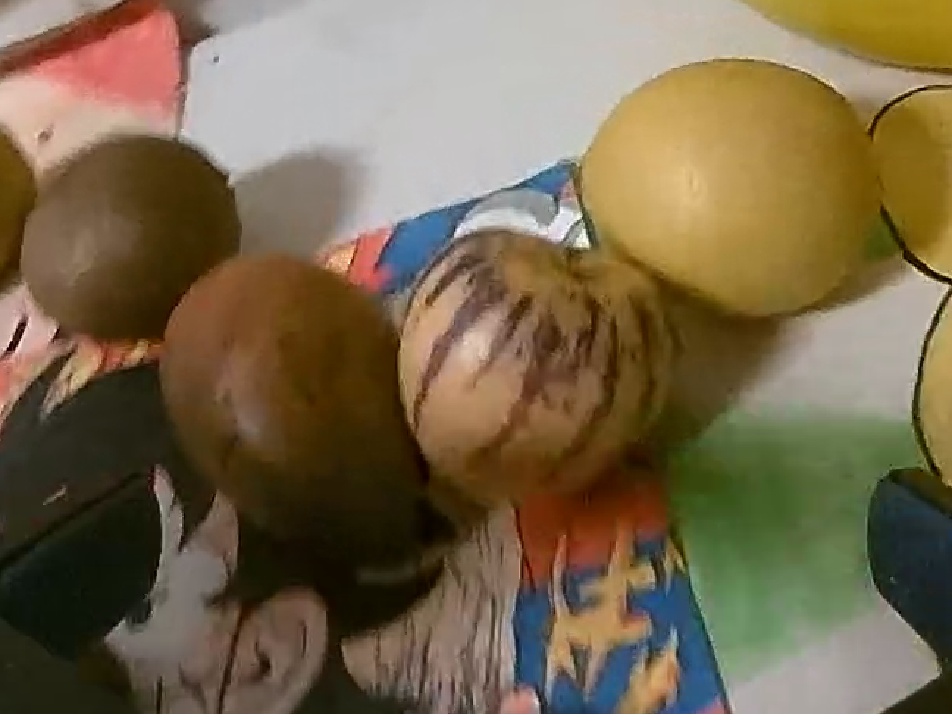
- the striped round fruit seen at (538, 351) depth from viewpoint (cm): 19
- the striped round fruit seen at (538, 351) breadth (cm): 5
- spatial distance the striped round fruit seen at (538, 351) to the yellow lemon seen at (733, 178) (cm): 5
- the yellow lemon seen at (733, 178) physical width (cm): 6
